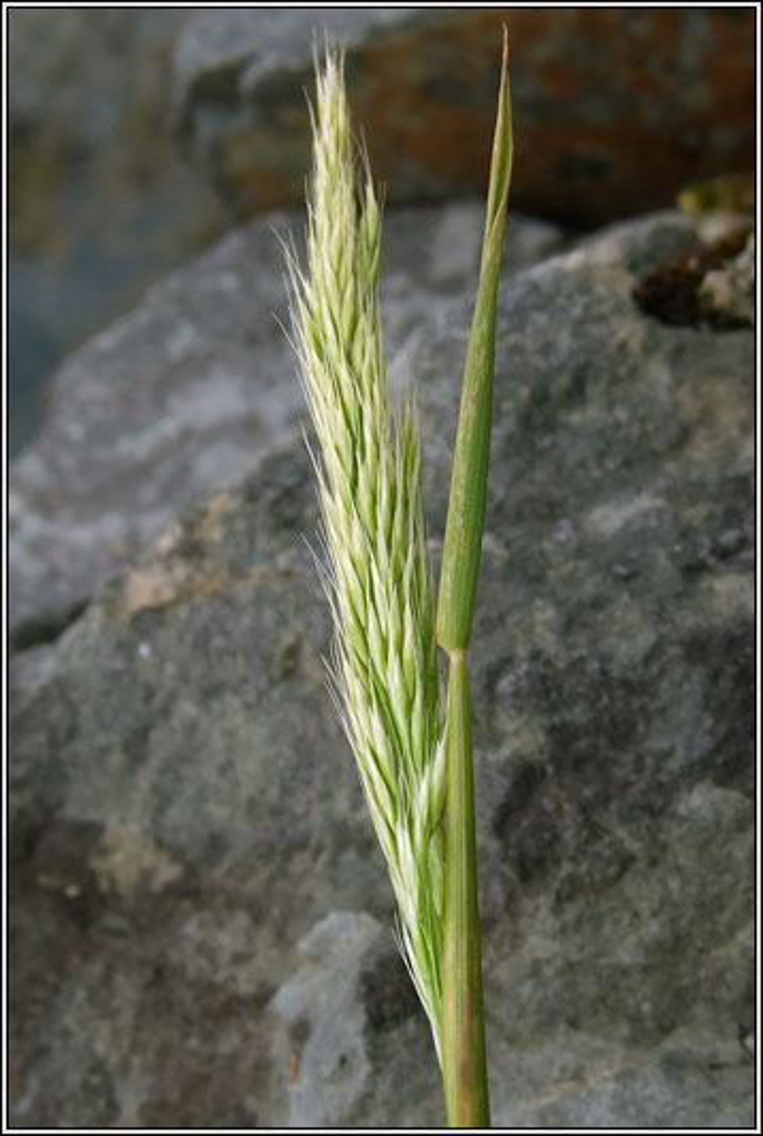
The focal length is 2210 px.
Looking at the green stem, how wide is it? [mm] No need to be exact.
3 millimetres
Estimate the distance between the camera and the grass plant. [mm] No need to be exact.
250 millimetres
